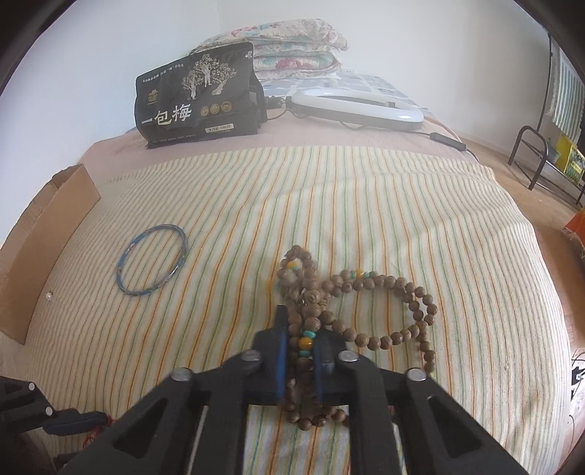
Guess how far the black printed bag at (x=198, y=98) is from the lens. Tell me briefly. Depth: 0.261 m.
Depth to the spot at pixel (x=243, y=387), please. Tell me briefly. I'd estimate 0.061 m.
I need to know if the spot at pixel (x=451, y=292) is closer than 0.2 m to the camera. Yes.
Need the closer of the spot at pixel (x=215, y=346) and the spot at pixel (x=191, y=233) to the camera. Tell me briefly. The closer one is the spot at pixel (x=215, y=346).
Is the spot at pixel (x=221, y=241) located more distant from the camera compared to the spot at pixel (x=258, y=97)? No.
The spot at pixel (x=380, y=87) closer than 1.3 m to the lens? Yes.
